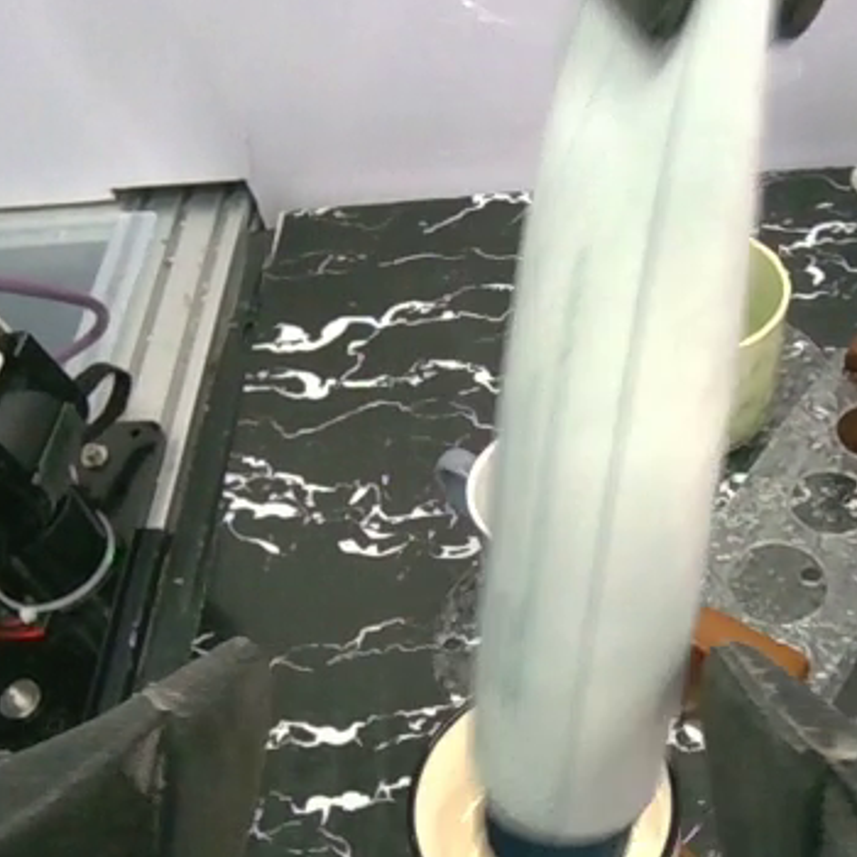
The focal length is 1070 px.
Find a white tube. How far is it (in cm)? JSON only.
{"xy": [623, 339], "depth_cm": 10.8}
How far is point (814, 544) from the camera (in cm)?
45.3
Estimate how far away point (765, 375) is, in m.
0.516
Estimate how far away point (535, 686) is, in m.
0.142
